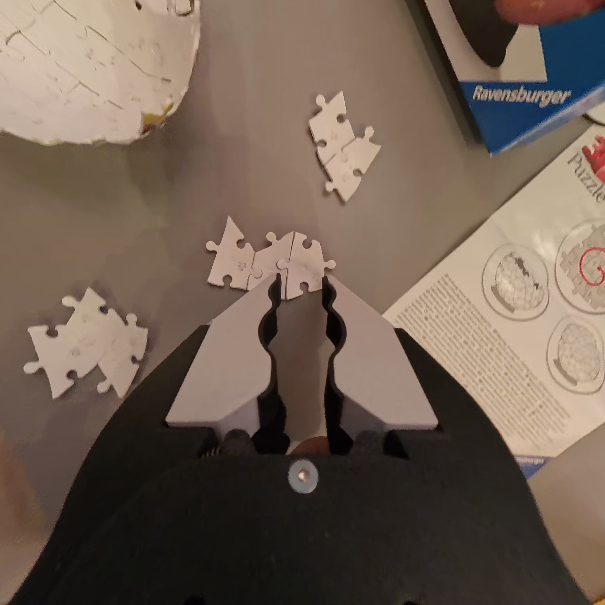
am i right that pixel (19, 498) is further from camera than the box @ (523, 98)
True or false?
True.

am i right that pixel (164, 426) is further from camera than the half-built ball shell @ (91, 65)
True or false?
False.

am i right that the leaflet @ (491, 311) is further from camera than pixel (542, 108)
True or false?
True.

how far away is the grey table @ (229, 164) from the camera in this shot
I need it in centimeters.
About 15.4 centimeters.

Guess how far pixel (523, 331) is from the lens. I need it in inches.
About 6.6 inches.

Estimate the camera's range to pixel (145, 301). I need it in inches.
About 5.9 inches.

